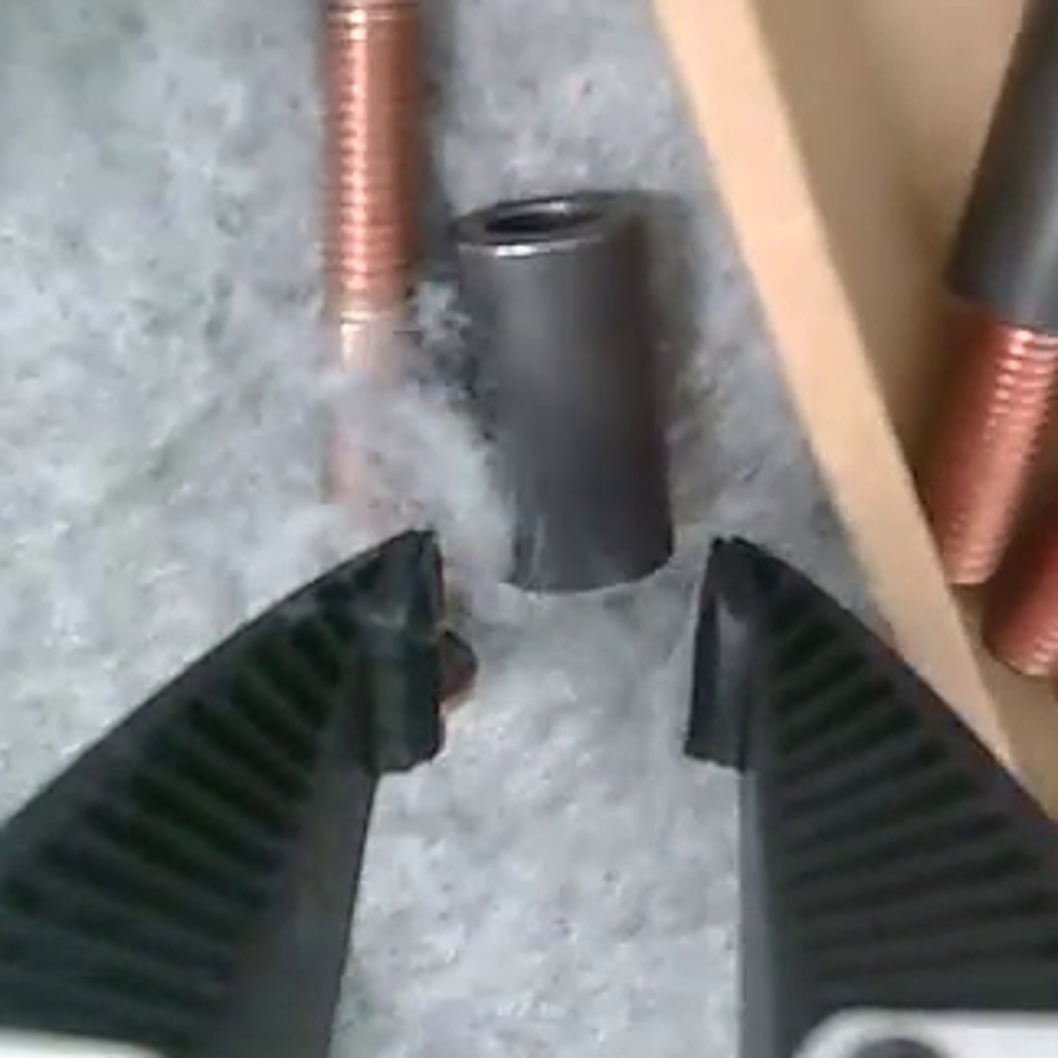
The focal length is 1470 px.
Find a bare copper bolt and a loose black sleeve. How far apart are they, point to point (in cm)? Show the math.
Bare copper bolt: pixel (368, 181), depth ≈ 13.7 cm
Loose black sleeve: pixel (565, 378), depth ≈ 13.4 cm
Offset in the image plane ≈ 2.6 cm
Depth offset = 13.7 − 13.4 = 0.3 cm
Straight-line distance = √(offset in the image plane² + depth offset²) = √(2.6² + 0.3²) = 2.6 cm
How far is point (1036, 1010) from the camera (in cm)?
8.1
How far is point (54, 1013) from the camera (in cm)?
8.0
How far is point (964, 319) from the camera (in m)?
0.154
